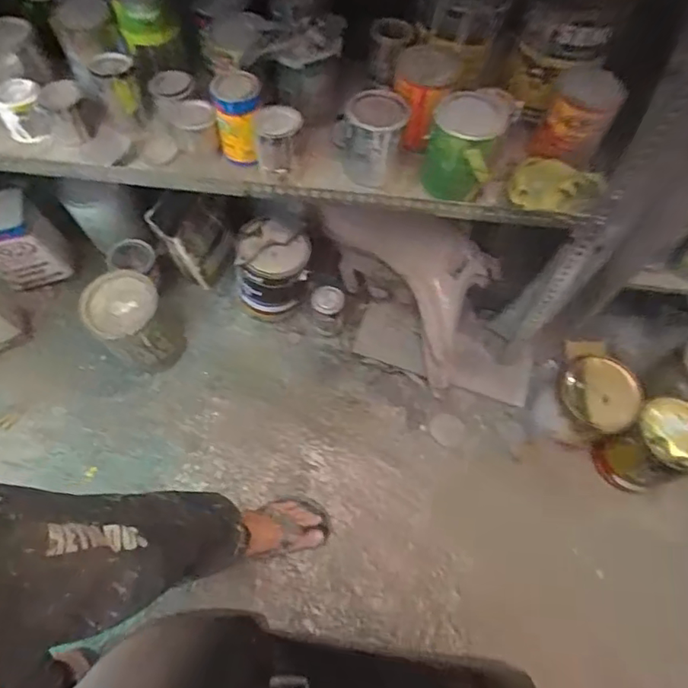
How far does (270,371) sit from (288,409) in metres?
0.114

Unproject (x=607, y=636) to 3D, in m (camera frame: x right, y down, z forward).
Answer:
(0.517, 0.574, 1.034)

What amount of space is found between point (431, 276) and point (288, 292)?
343mm

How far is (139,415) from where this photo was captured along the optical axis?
1.277 m

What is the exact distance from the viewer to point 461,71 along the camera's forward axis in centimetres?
94.4

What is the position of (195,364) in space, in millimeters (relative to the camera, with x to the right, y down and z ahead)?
(-381, 54, 1352)

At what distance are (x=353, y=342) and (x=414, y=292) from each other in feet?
0.682

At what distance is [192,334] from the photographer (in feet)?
4.541

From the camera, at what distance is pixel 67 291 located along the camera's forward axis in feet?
4.585

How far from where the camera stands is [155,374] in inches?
52.04

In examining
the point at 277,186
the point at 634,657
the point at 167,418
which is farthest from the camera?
the point at 167,418

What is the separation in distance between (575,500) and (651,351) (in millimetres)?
505

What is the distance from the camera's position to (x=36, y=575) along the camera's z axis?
1.762ft

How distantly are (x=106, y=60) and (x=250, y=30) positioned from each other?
26.6 cm

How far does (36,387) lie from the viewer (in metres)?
1.311

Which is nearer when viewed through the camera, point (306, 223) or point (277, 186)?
point (277, 186)

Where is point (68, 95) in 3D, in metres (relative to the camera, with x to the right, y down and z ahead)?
(-0.493, -0.444, 0.942)

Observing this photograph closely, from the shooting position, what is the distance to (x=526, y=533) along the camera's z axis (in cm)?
114.9

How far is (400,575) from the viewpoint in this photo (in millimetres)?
1109

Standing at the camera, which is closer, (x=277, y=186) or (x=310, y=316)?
(x=277, y=186)

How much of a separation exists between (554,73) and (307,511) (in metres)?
0.963

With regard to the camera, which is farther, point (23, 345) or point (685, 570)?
point (23, 345)

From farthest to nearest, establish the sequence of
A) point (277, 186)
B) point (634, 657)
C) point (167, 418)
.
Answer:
point (167, 418)
point (634, 657)
point (277, 186)
